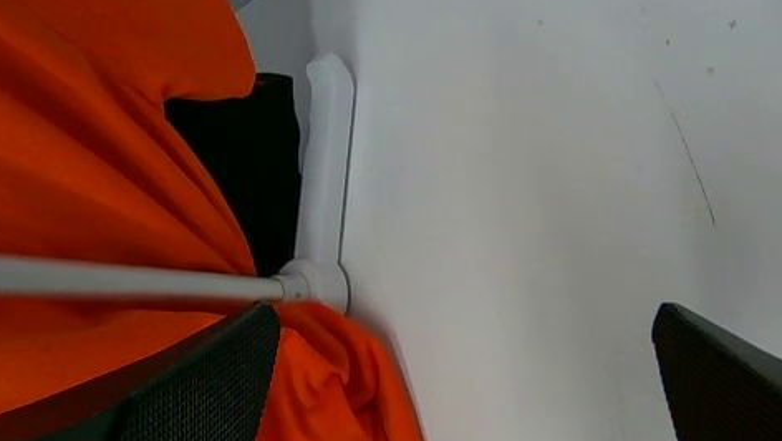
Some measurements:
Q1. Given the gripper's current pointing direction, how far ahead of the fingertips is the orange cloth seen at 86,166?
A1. approximately 0.169 meters

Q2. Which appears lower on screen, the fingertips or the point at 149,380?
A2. the point at 149,380

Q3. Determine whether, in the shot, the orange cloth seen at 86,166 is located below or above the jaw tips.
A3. above

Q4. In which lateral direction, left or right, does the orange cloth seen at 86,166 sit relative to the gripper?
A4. left

